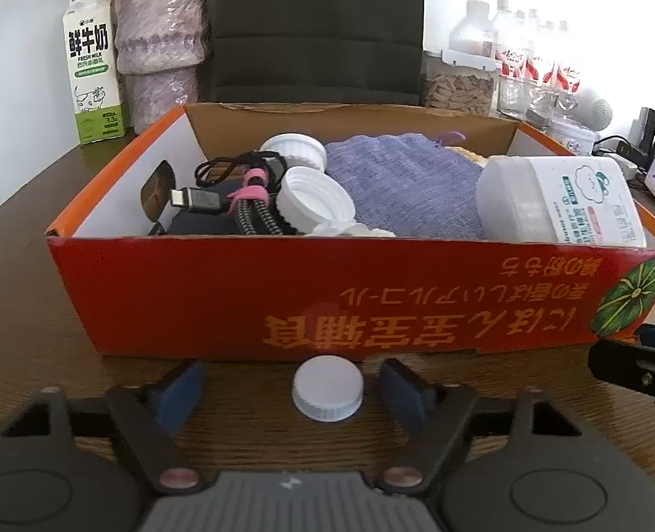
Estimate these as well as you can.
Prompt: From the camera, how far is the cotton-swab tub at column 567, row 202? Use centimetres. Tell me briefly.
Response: Roughly 15 cm.

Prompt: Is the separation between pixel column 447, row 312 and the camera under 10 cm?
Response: No.

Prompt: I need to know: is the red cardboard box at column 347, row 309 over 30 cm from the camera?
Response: No.

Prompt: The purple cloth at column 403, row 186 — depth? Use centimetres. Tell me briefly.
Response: Approximately 22 cm.

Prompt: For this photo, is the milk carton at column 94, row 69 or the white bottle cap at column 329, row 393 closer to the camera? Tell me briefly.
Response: The white bottle cap.

